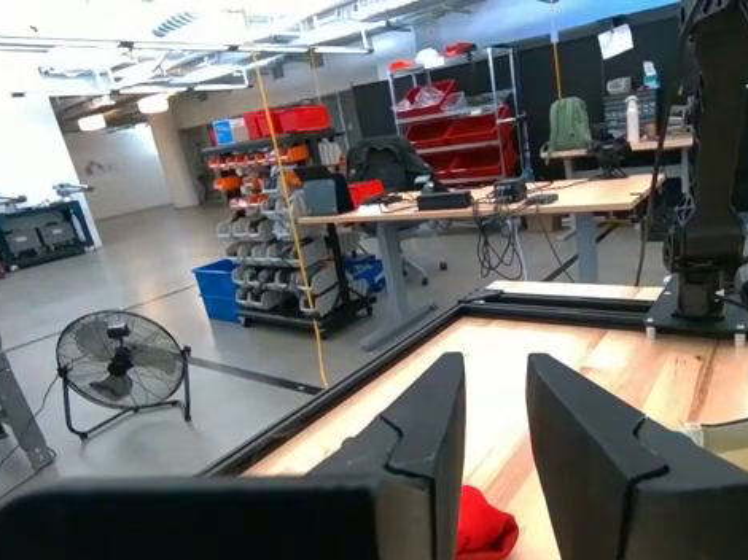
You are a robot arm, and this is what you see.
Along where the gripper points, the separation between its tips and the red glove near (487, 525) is 19.4 cm.
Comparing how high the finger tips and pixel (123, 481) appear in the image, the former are higher.
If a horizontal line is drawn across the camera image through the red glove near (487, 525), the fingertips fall above it.
